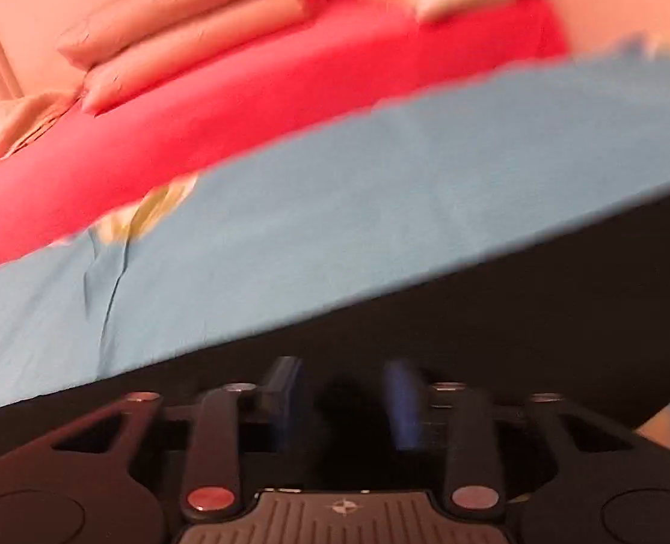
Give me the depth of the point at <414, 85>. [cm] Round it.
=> 71
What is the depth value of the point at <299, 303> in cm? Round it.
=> 22
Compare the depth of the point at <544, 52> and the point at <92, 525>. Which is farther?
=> point at <544, 52>
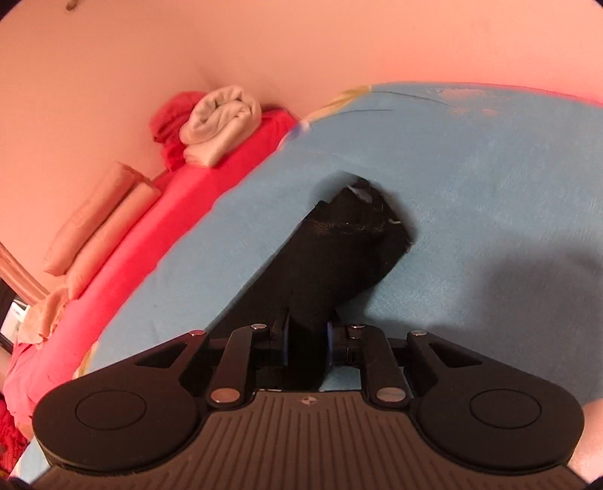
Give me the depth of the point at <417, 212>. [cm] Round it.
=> 16
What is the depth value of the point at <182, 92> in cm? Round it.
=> 115
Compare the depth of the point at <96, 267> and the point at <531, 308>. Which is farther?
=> point at <96, 267>
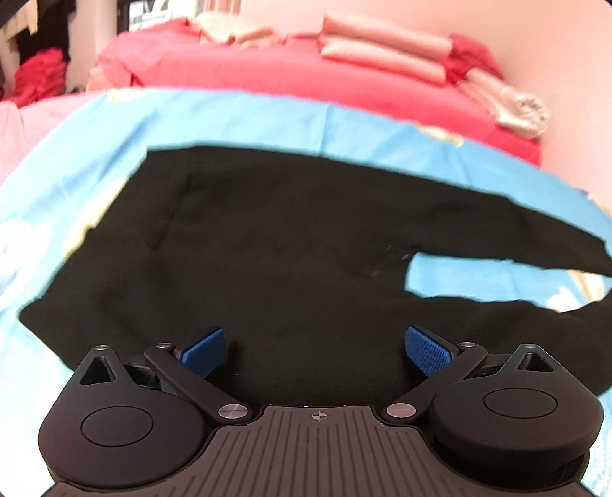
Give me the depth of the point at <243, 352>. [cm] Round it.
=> 16
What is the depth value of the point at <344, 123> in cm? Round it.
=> 40
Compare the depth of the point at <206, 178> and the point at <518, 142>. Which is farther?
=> point at <518, 142>
